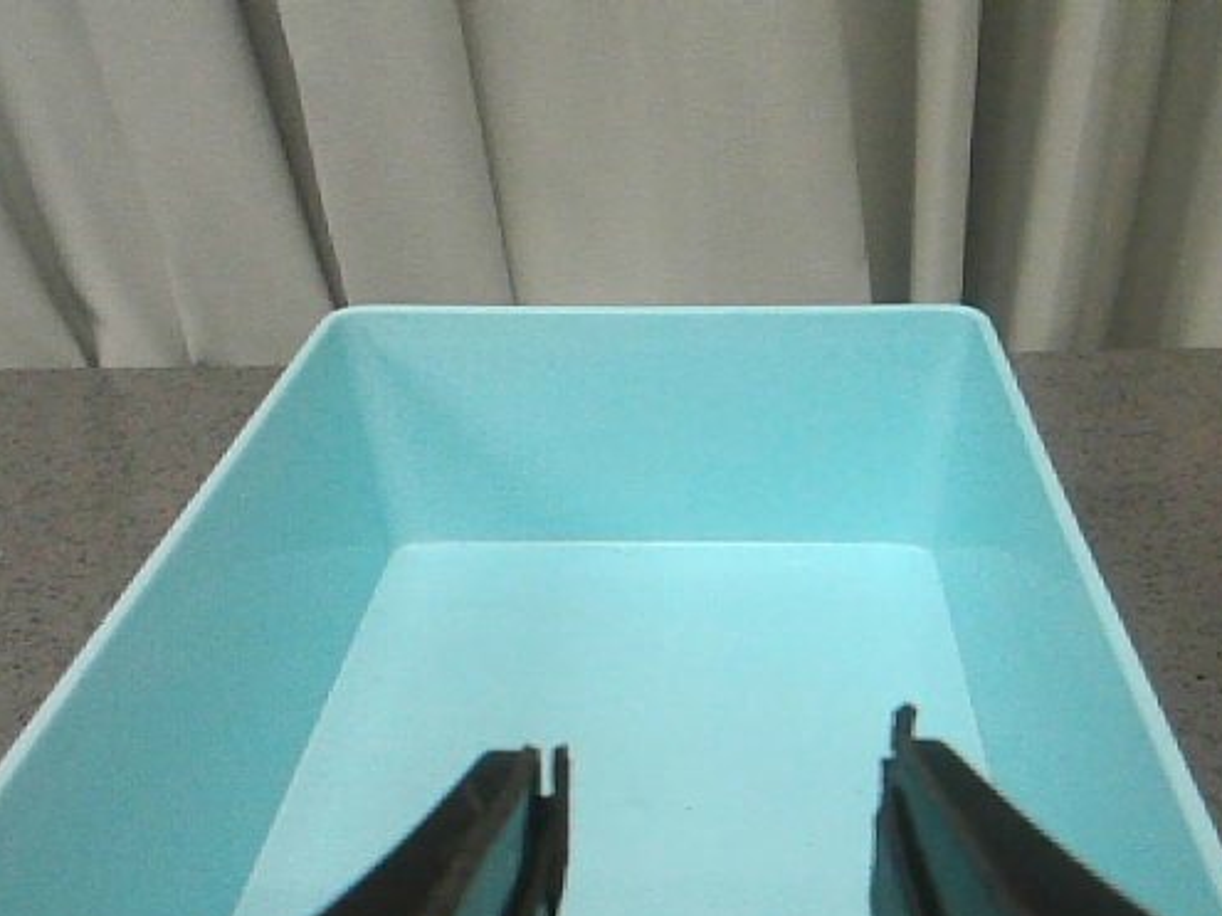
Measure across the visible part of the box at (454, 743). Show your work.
Actual span ≈ 23.6 cm
Edge pixels: (18, 743), (1171, 743)
Apparent span = 1171 - 18 = 1153 px
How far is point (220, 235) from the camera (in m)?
0.587
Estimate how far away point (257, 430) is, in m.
0.366
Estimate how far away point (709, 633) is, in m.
0.438
